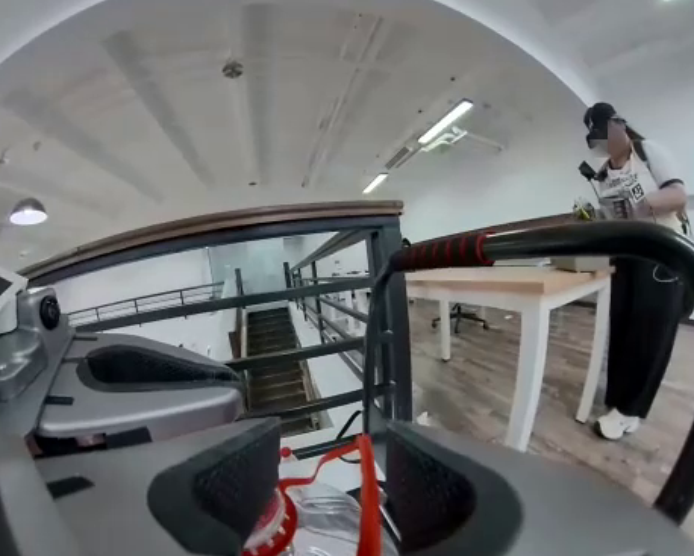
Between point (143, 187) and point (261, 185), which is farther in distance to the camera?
point (261, 185)

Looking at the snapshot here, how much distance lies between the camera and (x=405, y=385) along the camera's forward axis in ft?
2.421

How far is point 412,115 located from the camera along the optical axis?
12.230 ft

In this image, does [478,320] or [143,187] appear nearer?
[478,320]

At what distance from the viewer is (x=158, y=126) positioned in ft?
9.279

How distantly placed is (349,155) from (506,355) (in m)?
5.034

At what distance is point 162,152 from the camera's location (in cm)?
352.2

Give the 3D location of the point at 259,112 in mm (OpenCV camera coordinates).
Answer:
(-1405, -2855, 3358)

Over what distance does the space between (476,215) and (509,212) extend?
0.788m

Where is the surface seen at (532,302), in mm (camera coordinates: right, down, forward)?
(448, 46, 472)

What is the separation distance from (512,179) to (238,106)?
15.677 feet

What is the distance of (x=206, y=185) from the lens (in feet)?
17.952

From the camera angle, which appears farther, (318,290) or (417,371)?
(417,371)

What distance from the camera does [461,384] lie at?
4.682ft

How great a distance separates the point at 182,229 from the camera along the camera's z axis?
53.5 cm

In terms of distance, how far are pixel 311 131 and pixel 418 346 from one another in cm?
429.8

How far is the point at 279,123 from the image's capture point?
3743mm
